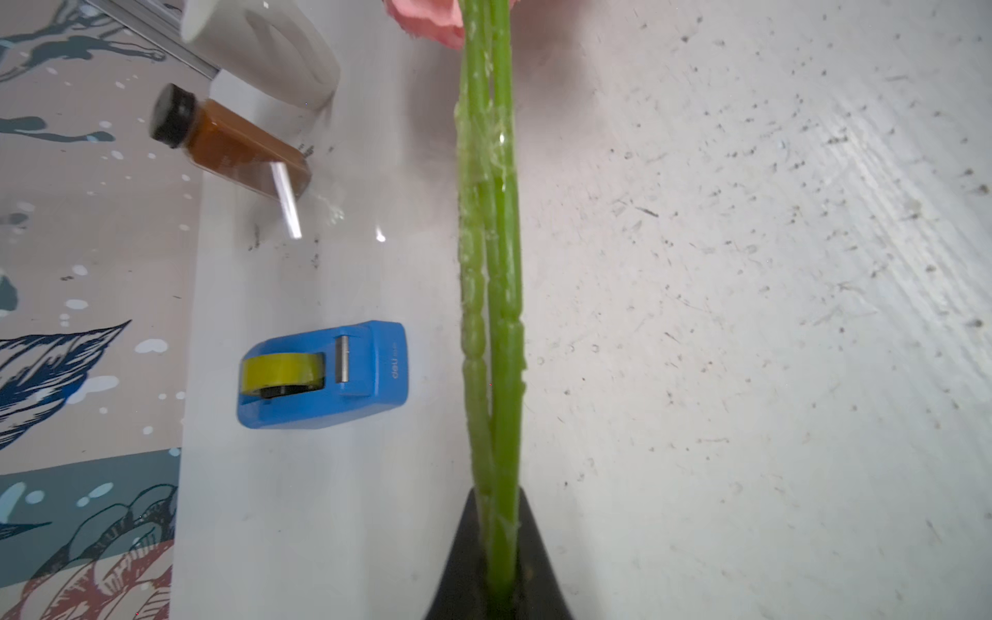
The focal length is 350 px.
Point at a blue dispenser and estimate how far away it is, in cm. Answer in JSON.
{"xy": [321, 376], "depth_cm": 22.5}
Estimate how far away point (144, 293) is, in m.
0.428
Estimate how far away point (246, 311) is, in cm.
35.7
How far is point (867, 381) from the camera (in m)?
0.121
